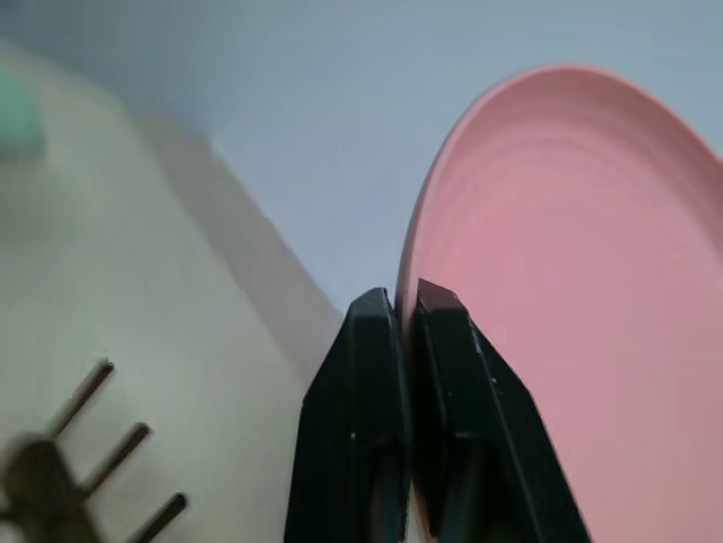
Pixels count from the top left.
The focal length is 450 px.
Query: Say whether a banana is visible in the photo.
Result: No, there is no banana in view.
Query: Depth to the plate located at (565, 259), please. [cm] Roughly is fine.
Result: 15 centimetres.
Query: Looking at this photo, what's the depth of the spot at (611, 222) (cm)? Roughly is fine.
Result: 16 centimetres.
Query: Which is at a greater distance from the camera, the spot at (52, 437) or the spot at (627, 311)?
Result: The spot at (52, 437).
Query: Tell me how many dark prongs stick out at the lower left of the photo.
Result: Three prongs.
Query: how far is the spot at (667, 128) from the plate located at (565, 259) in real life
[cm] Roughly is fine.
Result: 7 centimetres.
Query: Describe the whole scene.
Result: A black gripper holds a pink, round-edged dish by its rim on the right side of the view. Behind it is a pale surface next to a light bluish-grey area, with a dark rack-like object with prongs at the lower left. Part of a blurry mint-green object shows at the upper left edge.
